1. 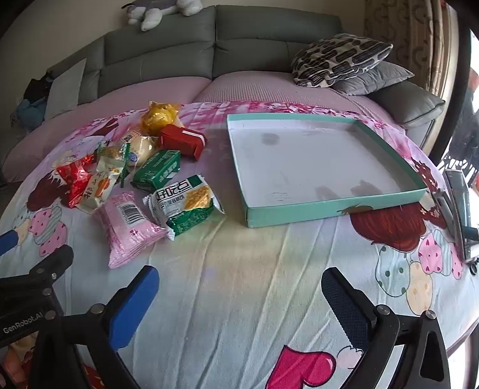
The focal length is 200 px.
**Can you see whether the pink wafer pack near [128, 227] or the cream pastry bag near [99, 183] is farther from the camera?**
cream pastry bag

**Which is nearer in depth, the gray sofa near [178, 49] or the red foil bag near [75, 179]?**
red foil bag

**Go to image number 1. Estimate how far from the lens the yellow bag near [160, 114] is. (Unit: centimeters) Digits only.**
28.7

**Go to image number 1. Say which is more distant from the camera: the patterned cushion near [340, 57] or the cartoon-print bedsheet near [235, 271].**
patterned cushion

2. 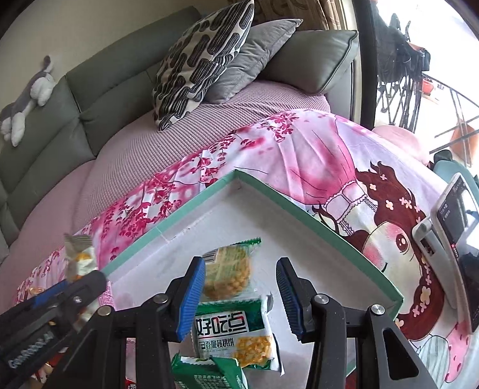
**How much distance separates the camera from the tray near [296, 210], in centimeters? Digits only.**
18.7

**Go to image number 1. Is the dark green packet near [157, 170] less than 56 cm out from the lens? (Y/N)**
Y

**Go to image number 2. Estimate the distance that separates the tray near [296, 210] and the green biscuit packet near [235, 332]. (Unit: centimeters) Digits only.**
12.5

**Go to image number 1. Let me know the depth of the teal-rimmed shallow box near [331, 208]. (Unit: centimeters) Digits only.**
19.2

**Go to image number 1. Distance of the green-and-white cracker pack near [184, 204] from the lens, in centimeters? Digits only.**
19.3

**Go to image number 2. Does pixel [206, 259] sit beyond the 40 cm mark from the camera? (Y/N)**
N

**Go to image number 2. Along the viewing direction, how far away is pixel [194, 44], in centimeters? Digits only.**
37.6

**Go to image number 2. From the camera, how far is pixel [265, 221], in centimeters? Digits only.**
21.3

